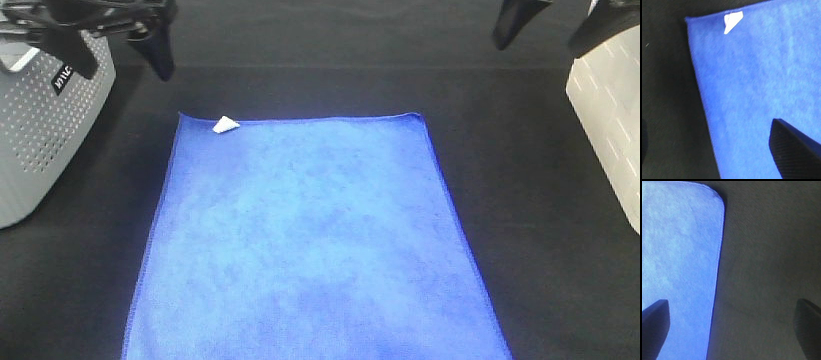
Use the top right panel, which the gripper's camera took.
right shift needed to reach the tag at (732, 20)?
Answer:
Yes.
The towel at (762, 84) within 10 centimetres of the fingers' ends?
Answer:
No.
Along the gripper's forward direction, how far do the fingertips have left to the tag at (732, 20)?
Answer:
Roughly 6.9 inches.
